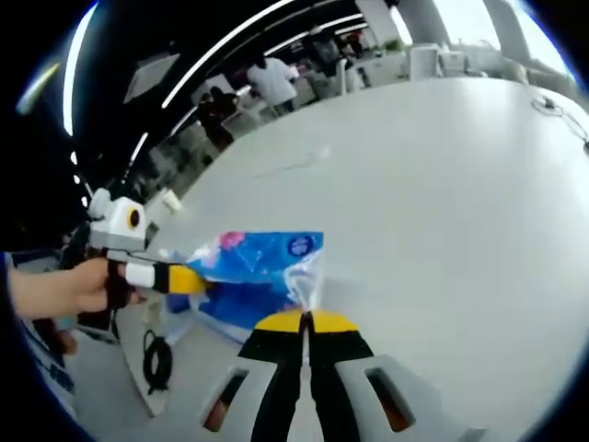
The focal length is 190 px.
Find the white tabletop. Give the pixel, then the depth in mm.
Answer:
(443, 192), 191 mm

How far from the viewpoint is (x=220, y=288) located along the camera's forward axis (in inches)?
6.84

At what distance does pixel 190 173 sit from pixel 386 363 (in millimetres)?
5333

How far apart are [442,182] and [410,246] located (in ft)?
0.351

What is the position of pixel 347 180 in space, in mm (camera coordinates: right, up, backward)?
(68, 69, -292)

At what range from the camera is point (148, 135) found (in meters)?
3.452

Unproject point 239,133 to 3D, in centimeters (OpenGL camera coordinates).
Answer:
(-95.0, 134.9, -257.2)

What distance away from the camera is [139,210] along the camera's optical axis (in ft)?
0.603

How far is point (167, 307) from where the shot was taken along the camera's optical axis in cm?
27.5

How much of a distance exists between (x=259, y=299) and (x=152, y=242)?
2.506ft

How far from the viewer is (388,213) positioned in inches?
8.42

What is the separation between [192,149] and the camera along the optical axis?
4.047 meters

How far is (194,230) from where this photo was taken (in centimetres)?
45.0

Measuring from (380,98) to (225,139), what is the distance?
3.054 metres

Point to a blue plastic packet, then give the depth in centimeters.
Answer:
(261, 260), 17.3 centimeters

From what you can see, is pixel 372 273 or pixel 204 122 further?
pixel 204 122

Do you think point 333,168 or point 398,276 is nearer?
point 398,276

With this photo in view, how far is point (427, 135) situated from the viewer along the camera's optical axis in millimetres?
276
